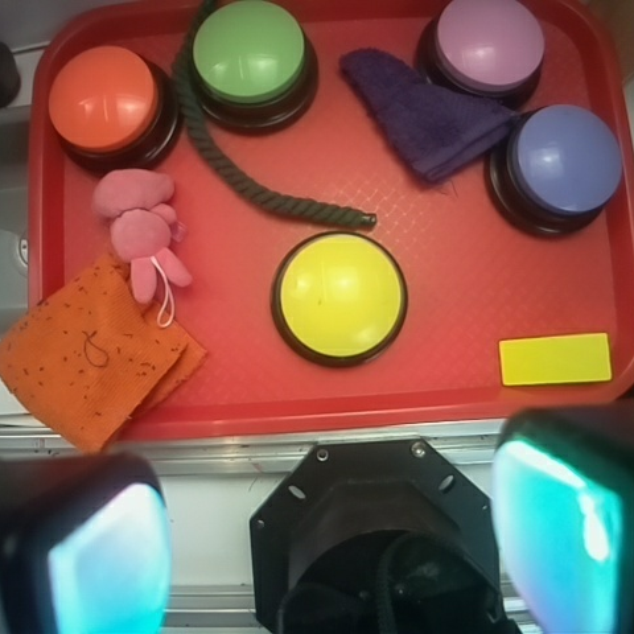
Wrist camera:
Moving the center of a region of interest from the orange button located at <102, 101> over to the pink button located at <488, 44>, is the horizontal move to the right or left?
Right.
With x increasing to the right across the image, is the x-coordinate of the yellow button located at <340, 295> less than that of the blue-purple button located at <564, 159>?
Yes.
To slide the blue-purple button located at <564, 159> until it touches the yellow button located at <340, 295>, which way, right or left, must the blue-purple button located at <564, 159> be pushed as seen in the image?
Left.
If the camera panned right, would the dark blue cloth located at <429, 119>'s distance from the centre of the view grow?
No.
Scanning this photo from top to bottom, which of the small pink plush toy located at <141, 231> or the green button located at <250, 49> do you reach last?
The small pink plush toy.
